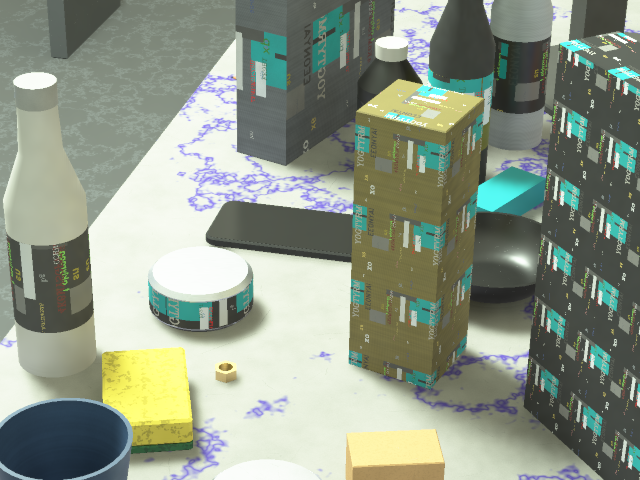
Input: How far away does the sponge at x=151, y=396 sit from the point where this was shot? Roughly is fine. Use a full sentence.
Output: The sponge at x=151, y=396 sits 1.1 m from the camera.
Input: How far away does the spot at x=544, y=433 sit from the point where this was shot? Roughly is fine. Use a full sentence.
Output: The spot at x=544, y=433 sits 1.1 m from the camera.
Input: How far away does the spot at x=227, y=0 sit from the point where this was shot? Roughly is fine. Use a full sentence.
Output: The spot at x=227, y=0 sits 4.0 m from the camera.
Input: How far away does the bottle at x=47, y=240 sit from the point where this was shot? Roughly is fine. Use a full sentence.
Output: The bottle at x=47, y=240 sits 1.1 m from the camera.
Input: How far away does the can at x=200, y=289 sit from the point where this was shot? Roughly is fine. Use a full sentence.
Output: The can at x=200, y=289 sits 1.2 m from the camera.
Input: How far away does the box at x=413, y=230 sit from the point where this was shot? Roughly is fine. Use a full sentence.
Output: The box at x=413, y=230 sits 1.1 m from the camera.
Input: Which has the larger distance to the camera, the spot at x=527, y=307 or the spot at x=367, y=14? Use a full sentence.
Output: Between the spot at x=527, y=307 and the spot at x=367, y=14, the object deeper in the scene is the spot at x=367, y=14.
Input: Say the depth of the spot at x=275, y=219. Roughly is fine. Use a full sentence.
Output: Relative to the camera, the spot at x=275, y=219 sits at a depth of 1.4 m.
